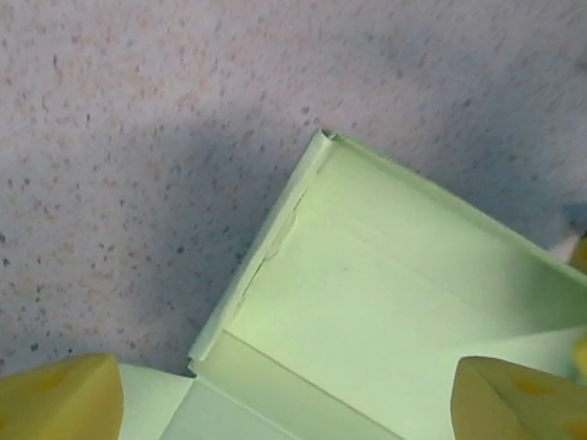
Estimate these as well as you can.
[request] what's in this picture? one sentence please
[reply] a pale green open box sits on a light speckled surface, with yellow gripper fingers showing at the bottom corners.
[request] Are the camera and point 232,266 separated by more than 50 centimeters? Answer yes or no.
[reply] No
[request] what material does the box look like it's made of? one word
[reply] cardboard
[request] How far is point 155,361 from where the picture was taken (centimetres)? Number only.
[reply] 24.0
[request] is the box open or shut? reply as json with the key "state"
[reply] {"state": "open"}
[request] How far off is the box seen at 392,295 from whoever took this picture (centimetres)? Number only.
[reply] 22.3
